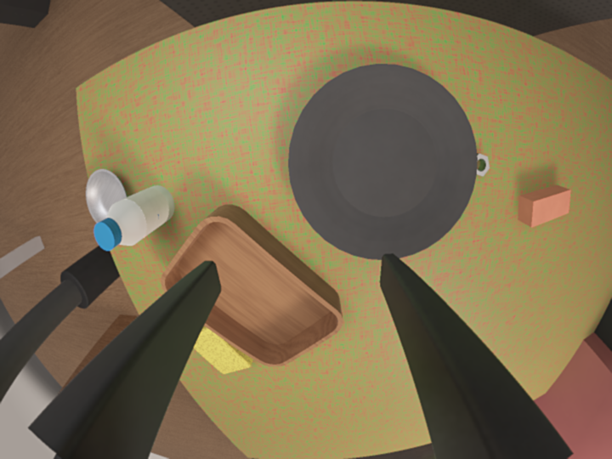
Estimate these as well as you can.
- Does the bowl located at [103, 193] lie beyond 70 cm of the camera? (yes/no)
- No.
- In this image, which is closer: the nut located at [483, 165] or the spot at pixel [512, 279]?
- The nut located at [483, 165].
- How far from the camera would you say the block located at [543, 205] is? Roughly is fine.
- About 24 cm.
